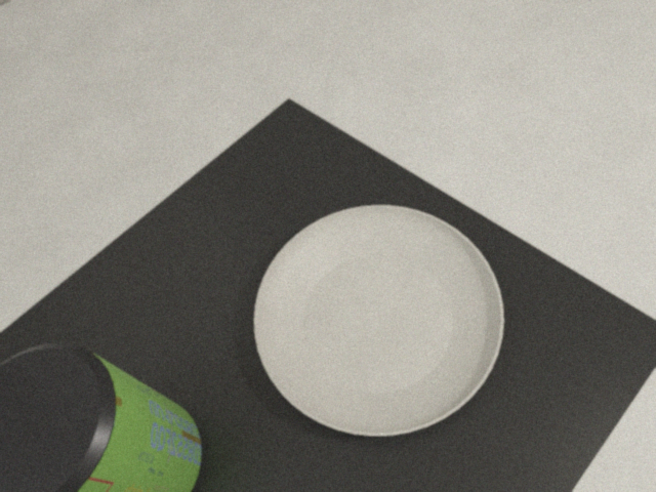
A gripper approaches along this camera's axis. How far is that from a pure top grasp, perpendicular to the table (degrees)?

32 deg

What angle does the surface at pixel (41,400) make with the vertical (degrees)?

90 deg

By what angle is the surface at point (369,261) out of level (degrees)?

0 deg

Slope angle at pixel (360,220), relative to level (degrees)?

41 deg

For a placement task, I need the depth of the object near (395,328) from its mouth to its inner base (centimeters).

1.9 cm

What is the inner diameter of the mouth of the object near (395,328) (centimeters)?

14.9 cm

